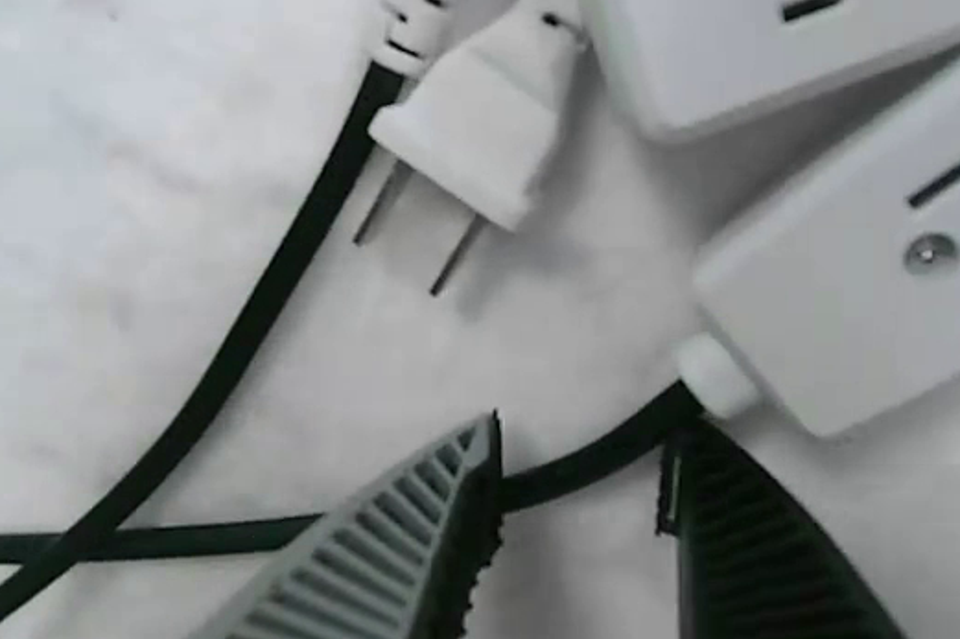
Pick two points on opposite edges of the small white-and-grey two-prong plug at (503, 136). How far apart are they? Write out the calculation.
Actual span ≈ 1.9 cm
Edges: (434, 67), (542, 175)
Span in the image = sqrt((542 - 434)^2 + (175 - 67)^2) = 153 px
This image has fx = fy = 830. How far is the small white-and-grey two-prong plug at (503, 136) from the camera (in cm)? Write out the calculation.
Depth = focal length * actual span / span in the image = 830 * 1.9 / 153 = 10.3 cm
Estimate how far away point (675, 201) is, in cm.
11.5
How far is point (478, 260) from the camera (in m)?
0.122
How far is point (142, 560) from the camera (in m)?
0.146
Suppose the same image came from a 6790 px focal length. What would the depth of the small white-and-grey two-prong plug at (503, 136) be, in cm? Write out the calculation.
Depth = focal length * actual span / span in the image = 6790 * 1.9 / 153 = 84.3 cm
